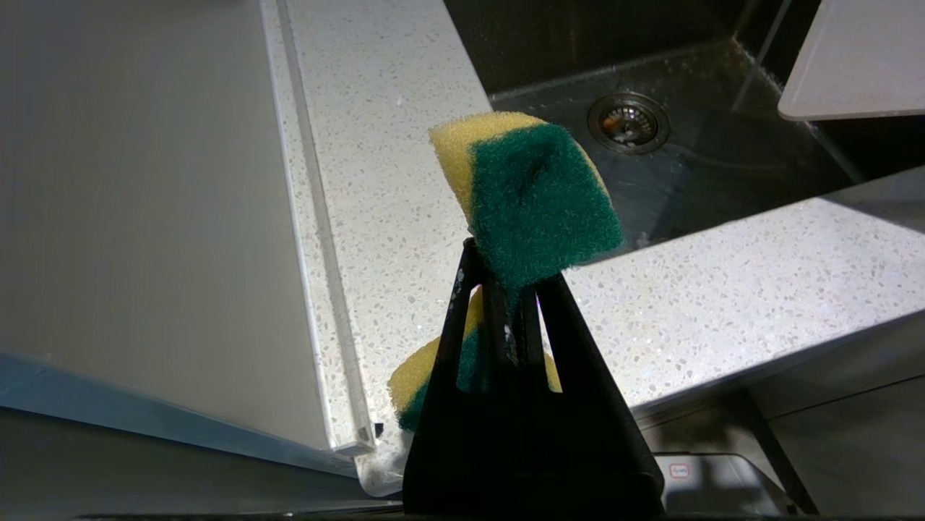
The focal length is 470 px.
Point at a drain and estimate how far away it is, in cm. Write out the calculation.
Pixel: (627, 120)
Endpoints: (587, 123), (668, 123)
Size in the image = 668 - 587 = 81 px
Physical size ≈ 12.1 cm
Distance = focal length * physical size / size in the image = 470 * 12.1 / 81 = 70.2 cm
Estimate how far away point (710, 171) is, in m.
0.655
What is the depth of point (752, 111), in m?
0.699
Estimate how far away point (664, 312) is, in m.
0.313
